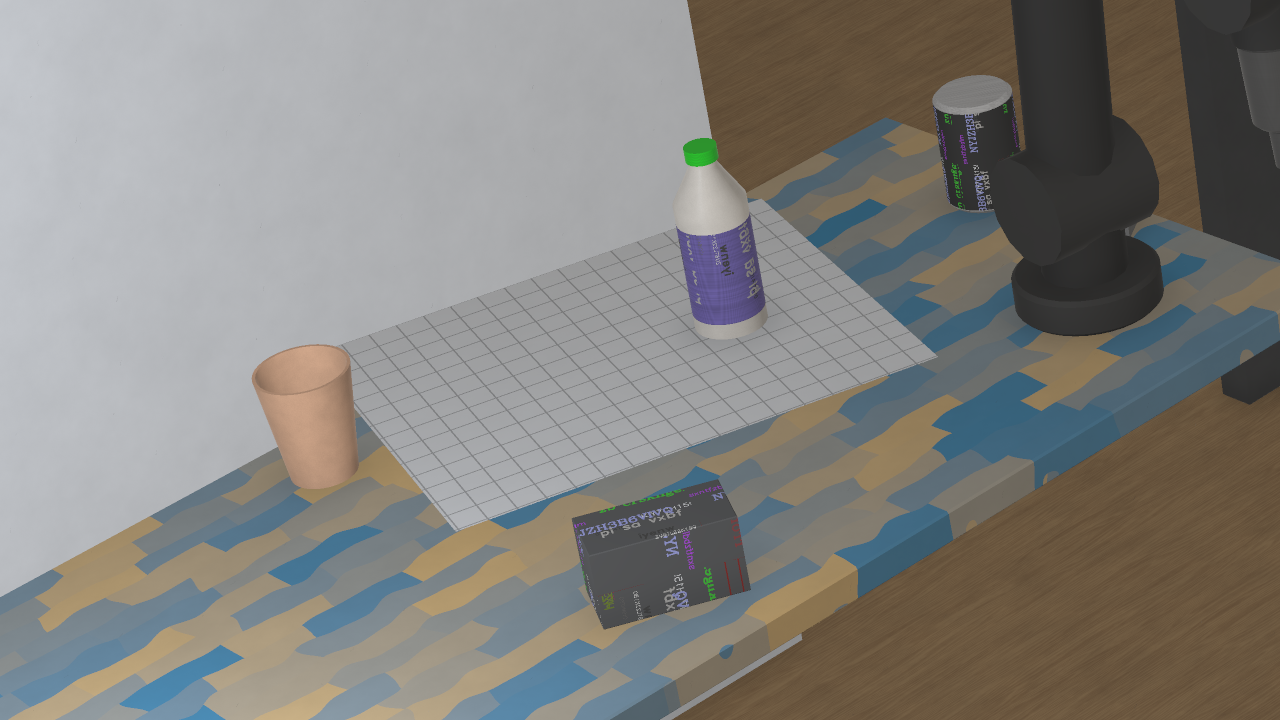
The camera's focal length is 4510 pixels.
Judge whether the can at (974, 137) lies more than 7 meters away from the camera. no
Straight-line distance, the cup at (311, 412) to the can at (974, 137), in m? Digits only. 0.7
How far does the camera sit from the point at (704, 705), in m? Digits only. 4.9
Depth to the cup at (311, 412), please. I need it in m. Digits only. 3.9
What's the camera's distance to the point at (595, 588), in m? Digits only. 3.6
Depth reading at the point at (641, 72), in m? Digits only. 4.6
